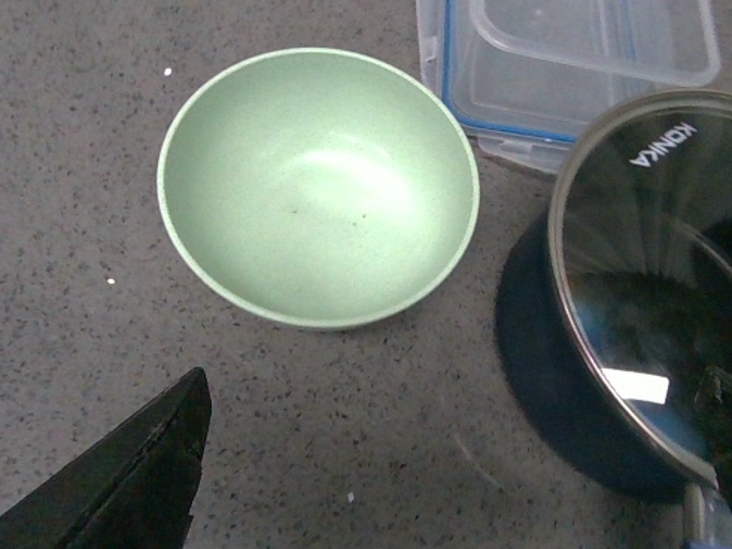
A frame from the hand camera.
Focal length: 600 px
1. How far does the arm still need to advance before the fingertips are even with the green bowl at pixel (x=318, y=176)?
I'd say 8.1in.
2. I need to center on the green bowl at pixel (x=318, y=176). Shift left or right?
The answer is left.
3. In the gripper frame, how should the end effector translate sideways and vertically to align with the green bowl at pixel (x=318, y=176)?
It's 1.8in to the left and 1.9in down in the gripper's frame.
